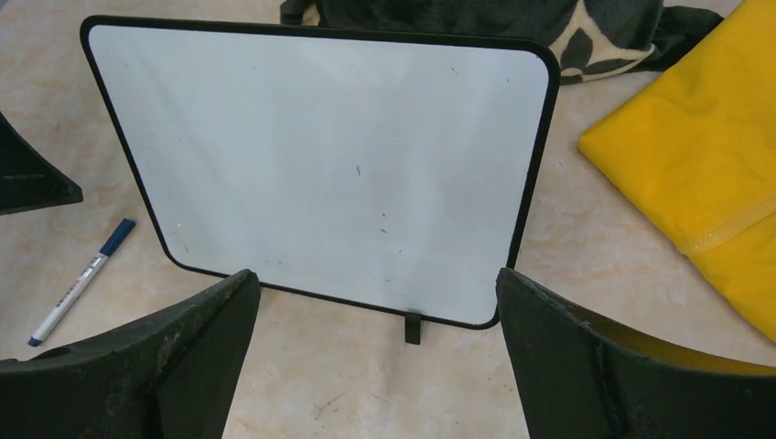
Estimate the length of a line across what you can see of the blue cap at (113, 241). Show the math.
True size ≈ 4.0 cm
Edge pixels: (104, 254), (130, 220)
Size in the image = √((130 − 104)² + (254 − 220)²) = 43 px
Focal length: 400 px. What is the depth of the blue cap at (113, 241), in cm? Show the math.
Distance = focal length × true size ÷ size in the image = 400 × 4.0 ÷ 43 = 37.2 cm
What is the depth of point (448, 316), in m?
0.31
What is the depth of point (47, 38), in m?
0.54
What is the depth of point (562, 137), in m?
0.40
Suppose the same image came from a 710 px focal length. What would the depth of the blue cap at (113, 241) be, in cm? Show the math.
Distance = focal length × true size ÷ size in the image = 710 × 4.0 ÷ 43 = 66.0 cm
